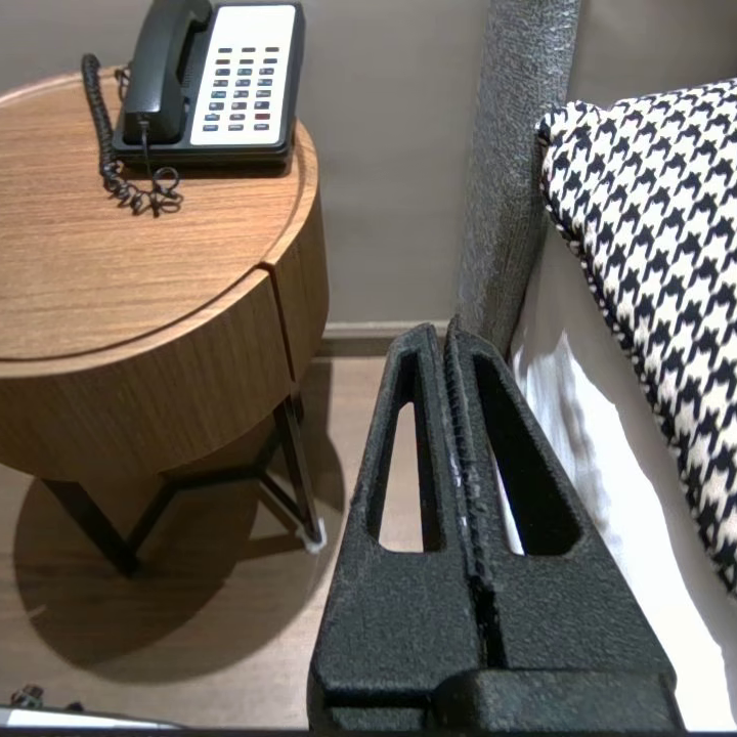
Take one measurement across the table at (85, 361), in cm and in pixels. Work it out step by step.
Real span ≈ 57.1 cm
Endpoints: (61, 75), (102, 554)
Span in pixels = sqrt((102 - 61)^2 + (554 - 75)^2) = 481 px
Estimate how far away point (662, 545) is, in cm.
36.7
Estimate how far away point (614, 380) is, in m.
0.43
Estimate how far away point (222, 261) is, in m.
0.51
